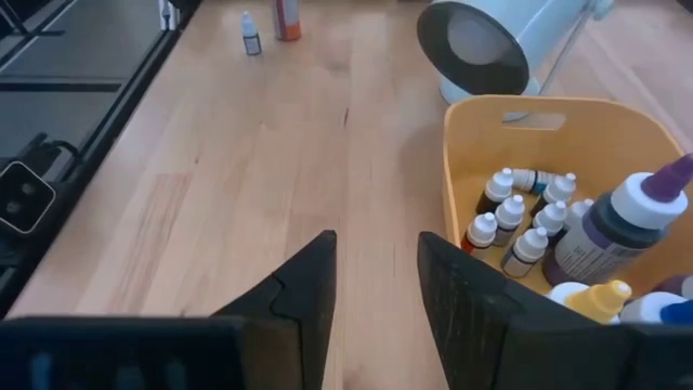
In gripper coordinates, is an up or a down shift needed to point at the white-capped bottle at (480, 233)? Go down.
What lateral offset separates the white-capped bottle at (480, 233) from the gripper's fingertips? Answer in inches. Around 2.9in right.
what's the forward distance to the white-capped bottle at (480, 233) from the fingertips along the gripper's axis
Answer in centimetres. Close to 10.8cm.
